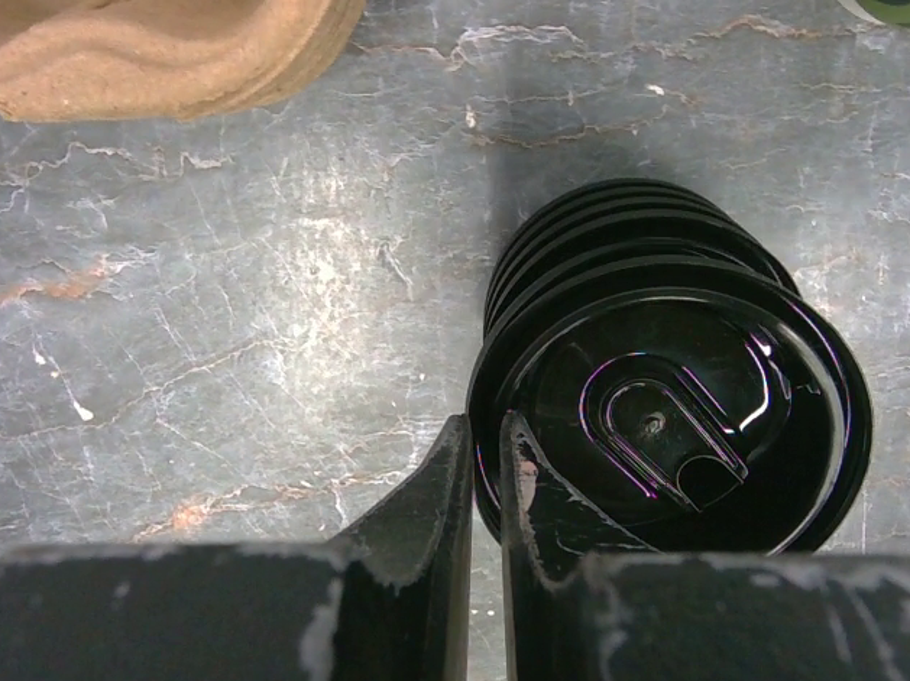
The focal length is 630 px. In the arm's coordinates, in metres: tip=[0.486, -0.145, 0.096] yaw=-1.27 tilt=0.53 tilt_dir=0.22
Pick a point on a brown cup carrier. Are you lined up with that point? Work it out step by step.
Brown cup carrier: pixel (26, 58)
Where the gripper would land: (477, 322)
Gap right in the picture ≈ -0.086 m
Gap up in the picture ≈ 0.080 m
Picture right, in the arm's axes = (cos(yaw), sin(yaw)) = (cos(-1.27), sin(-1.27)) = (0.296, -0.955)
Picture up, in the arm's axes = (-sin(yaw), cos(yaw)) = (0.955, 0.296)
Move = gap right × picture right + gap up × picture up = -0.086 × (0.296, -0.955) + 0.080 × (0.955, 0.296) = (0.051, 0.106) m
New position = tip + move = (0.486, -0.145) + (0.051, 0.106) = (0.537, -0.039) m
Distance to move = √(0.051² + 0.106²) = 0.118 m
Lined up (within 0.02 m)? 0.118 ≥ 0.02, so no
